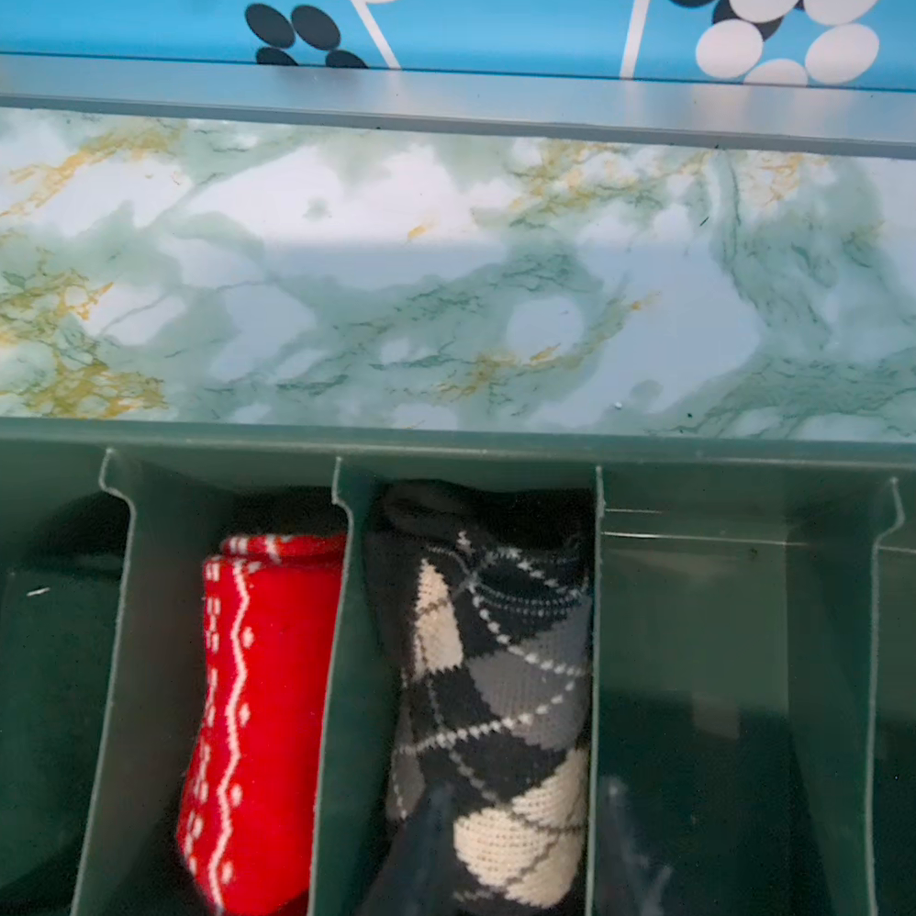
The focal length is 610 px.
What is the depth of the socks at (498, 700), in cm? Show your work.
Actual span ≈ 4.8 cm
Opposite edges: (399, 702), (590, 699)
Apparent span = sqrt((590 - 399)^2 + (702 - 699)^2) = 191 px
Depth = focal length * actual span / apparent span = 610 * 4.8 / 191 = 15.3 cm
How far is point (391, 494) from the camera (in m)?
0.15
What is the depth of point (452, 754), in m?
0.14
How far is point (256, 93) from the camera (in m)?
0.28
